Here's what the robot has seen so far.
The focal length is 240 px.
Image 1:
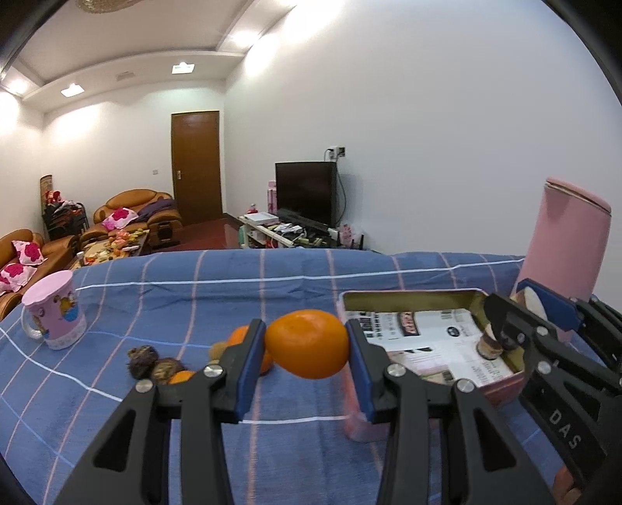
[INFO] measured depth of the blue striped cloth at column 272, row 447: 13.5 cm
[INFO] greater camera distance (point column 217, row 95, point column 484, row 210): point column 217, row 95
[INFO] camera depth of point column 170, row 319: 26.2 cm
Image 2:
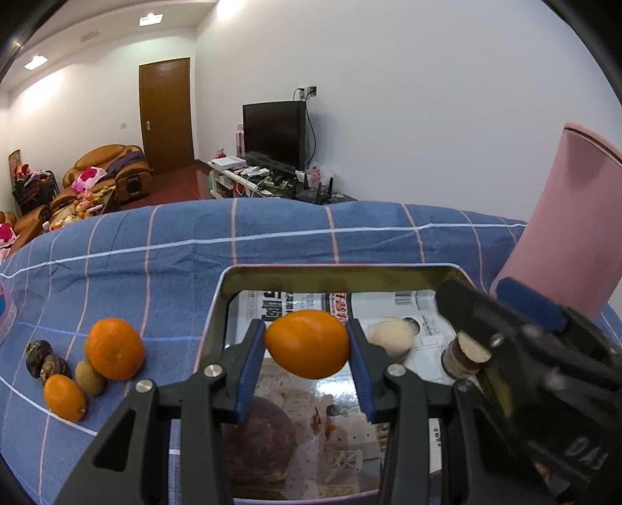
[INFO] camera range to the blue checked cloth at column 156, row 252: 19.3 cm
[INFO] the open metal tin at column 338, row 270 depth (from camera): 18.1 cm
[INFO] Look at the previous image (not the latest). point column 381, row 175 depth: 128.7 cm
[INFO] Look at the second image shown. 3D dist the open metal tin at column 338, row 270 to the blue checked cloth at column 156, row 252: 16.6 cm
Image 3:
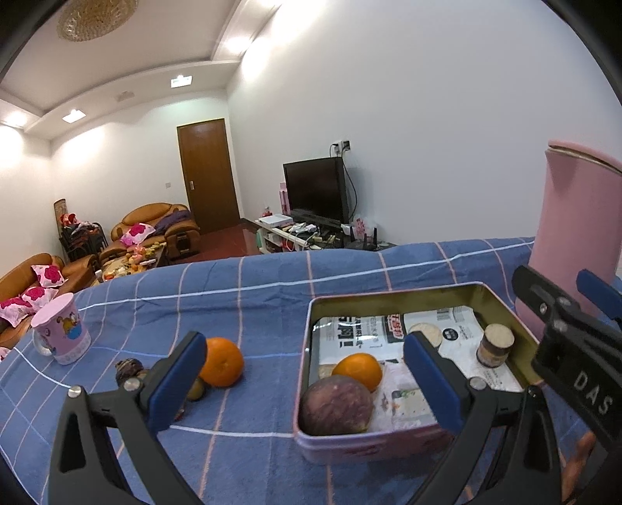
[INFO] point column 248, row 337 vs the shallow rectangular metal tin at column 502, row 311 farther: point column 248, row 337
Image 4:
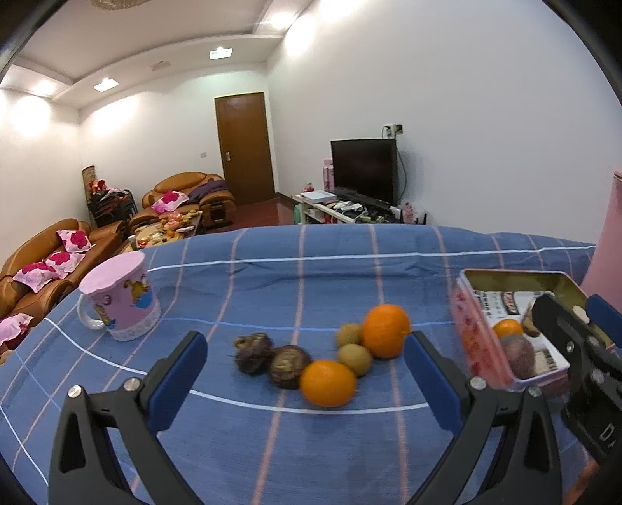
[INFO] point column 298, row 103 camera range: 256.4 cm
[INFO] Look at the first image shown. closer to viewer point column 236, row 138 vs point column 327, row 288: point column 327, row 288
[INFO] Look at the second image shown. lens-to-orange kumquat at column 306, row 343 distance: 9.8 cm
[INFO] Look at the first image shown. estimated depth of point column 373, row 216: 141.2 cm
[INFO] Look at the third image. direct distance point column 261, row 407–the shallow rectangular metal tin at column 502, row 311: 24.4 cm
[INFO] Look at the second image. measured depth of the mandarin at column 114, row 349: 11.5 cm
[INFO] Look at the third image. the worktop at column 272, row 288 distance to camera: 27.9 cm
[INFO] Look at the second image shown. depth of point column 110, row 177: 218.1 cm
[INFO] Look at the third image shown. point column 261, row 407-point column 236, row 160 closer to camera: point column 261, row 407
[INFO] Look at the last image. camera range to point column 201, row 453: 11.7 cm
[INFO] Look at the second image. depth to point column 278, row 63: 130.7 cm
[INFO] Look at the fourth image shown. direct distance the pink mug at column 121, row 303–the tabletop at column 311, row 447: 23.8 cm
